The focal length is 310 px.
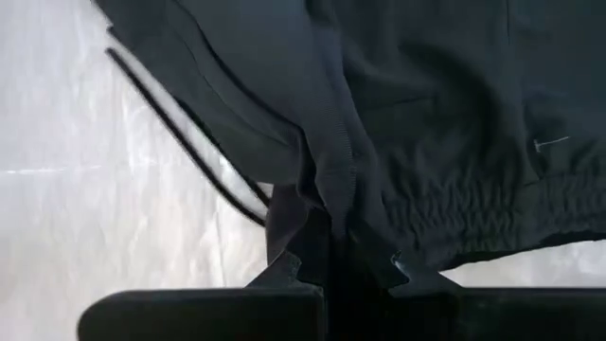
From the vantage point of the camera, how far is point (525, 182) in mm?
186

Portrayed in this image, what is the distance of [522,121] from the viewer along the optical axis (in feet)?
0.602

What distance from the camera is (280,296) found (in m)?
0.035

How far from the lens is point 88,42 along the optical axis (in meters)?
0.206

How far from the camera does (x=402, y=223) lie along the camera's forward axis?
0.606ft

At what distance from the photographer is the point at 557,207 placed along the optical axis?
0.191 metres

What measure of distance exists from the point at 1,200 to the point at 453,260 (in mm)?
315

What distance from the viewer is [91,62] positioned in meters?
0.208

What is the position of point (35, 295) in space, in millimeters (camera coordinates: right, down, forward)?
(-202, 91, 227)

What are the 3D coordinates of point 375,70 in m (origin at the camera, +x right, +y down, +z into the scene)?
(0.041, -0.060, 0.178)

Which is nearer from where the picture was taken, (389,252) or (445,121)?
(389,252)

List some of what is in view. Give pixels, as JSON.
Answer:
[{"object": "black garment", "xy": [335, 180]}, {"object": "gathered elastic band", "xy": [492, 218]}]

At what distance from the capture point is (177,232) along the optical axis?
225mm

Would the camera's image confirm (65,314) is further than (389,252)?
Yes

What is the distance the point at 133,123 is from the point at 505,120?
242 mm

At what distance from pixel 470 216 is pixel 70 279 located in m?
0.286

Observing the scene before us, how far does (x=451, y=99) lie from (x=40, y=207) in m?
0.291

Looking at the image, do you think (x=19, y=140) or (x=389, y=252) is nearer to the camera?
(x=389, y=252)
